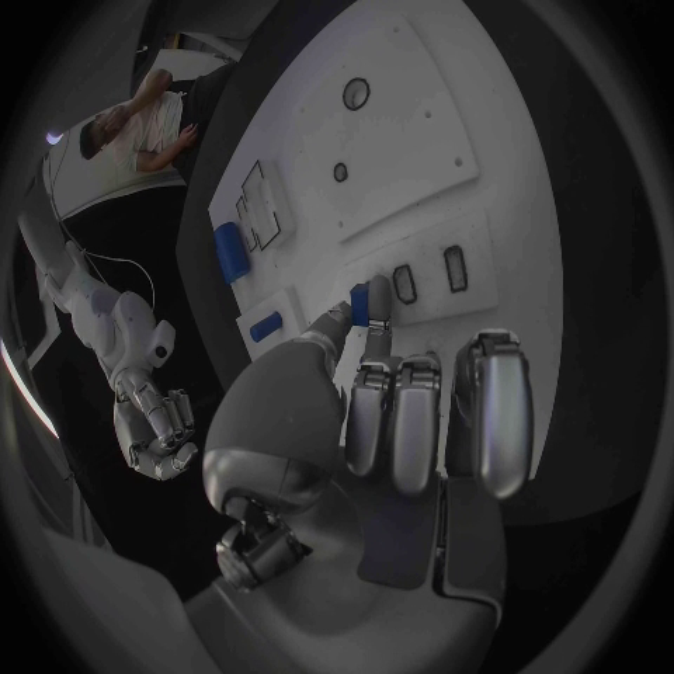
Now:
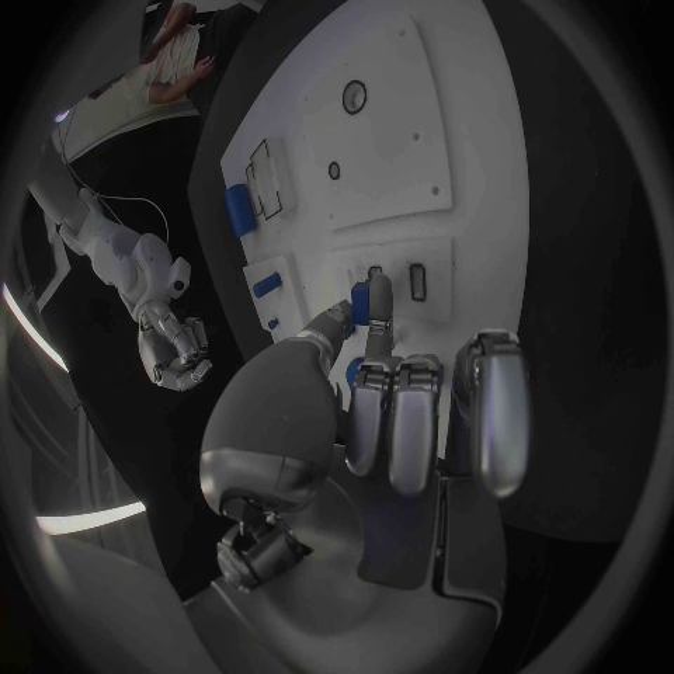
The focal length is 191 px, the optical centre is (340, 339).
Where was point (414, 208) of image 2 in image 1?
[439, 185]
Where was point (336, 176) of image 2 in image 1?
[342, 177]
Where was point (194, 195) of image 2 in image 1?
[183, 256]
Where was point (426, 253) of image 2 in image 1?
[460, 232]
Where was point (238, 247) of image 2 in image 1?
[230, 298]
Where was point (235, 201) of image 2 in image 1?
[225, 240]
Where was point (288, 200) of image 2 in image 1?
[286, 222]
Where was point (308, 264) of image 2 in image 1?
[314, 294]
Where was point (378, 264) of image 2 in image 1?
[404, 262]
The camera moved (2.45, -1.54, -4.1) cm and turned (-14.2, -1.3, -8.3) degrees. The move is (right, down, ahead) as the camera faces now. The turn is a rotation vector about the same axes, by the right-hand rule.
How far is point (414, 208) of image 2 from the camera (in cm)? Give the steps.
Same point in image 1: (439, 185)
Lens distortion: too large to triangulate
Depth ≈ 11.4 cm
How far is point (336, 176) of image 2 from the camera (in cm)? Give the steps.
Same point in image 1: (342, 177)
Lens distortion: too large to triangulate
Depth ≈ 13.9 cm
